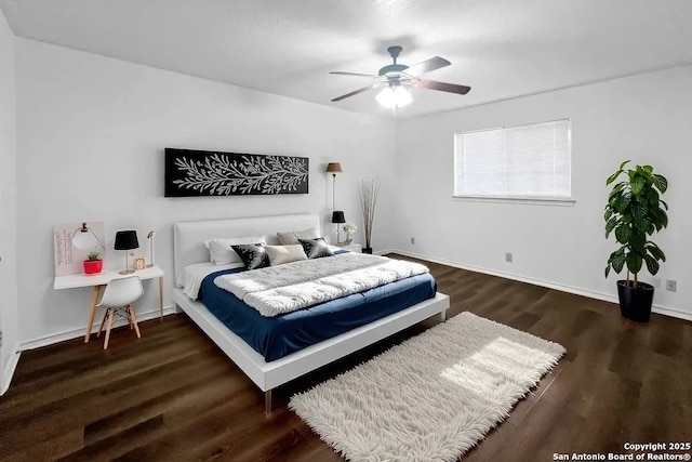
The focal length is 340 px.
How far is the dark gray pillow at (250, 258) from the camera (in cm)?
367.8
